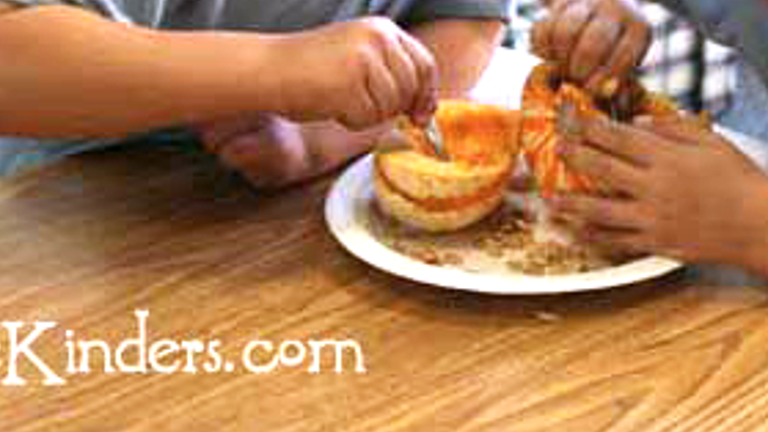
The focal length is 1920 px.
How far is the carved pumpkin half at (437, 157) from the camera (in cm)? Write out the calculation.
Edge pixels: (372, 164), (518, 164)
Actual span ≈ 9.4 cm
Apparent span = 518 − 372 = 146 px
Distance = focal length × actual span ÷ apparent span = 1920 × 9.4 ÷ 146 = 123.6 cm
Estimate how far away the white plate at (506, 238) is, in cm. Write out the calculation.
Edge pixels: (327, 189), (668, 275)
Actual span ≈ 21.5 cm
Apparent span = √((668 − 327)² + (275 − 189)²) = 352 px
Distance = focal length × actual span ÷ apparent span = 1920 × 21.5 ÷ 352 = 117.3 cm
